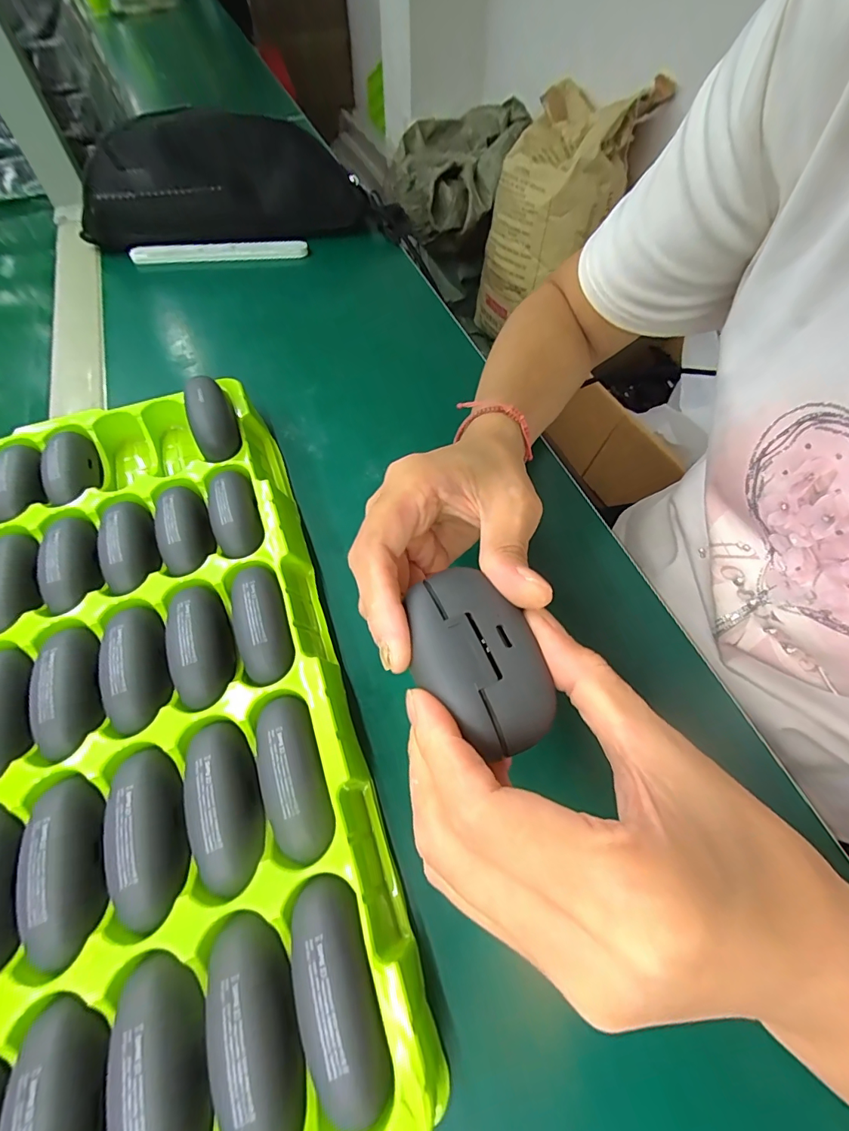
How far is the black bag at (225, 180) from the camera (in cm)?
47.2
